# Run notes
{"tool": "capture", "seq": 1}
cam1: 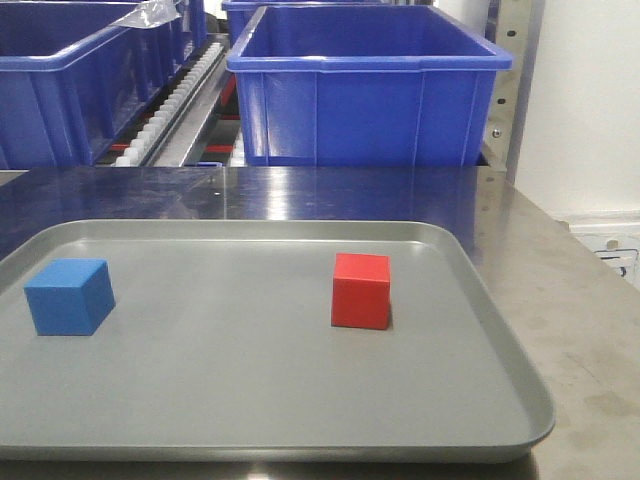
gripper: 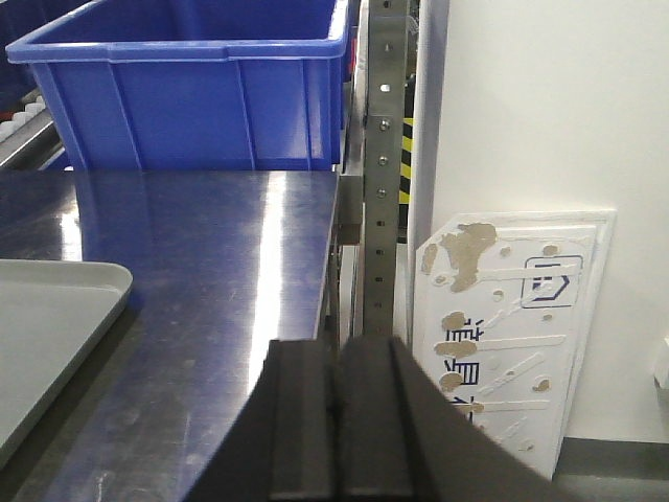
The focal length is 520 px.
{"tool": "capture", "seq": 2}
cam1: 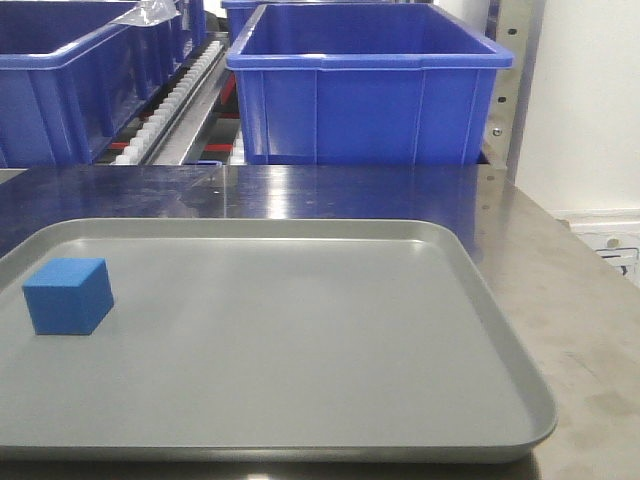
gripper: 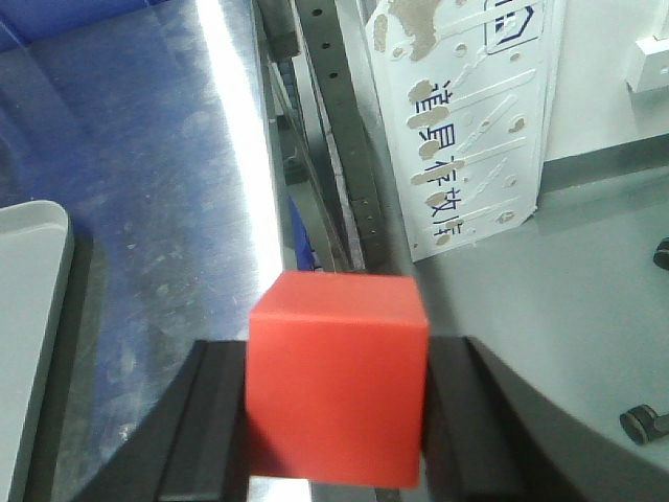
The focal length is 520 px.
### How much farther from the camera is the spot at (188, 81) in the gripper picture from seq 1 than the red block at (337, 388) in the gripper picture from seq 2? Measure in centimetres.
44.5

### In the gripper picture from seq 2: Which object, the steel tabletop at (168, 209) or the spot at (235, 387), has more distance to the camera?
steel tabletop at (168, 209)

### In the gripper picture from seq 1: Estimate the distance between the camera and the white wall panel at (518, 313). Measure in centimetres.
88.8

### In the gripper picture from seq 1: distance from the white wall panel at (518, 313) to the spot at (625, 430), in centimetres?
40.3

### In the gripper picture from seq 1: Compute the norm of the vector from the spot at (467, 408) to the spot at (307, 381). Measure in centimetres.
97.5

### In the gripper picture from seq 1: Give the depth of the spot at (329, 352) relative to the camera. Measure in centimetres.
10.4

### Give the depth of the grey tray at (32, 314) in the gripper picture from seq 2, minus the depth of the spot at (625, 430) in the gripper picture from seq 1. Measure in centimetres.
-73.3

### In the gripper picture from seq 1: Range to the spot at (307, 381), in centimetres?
9.4

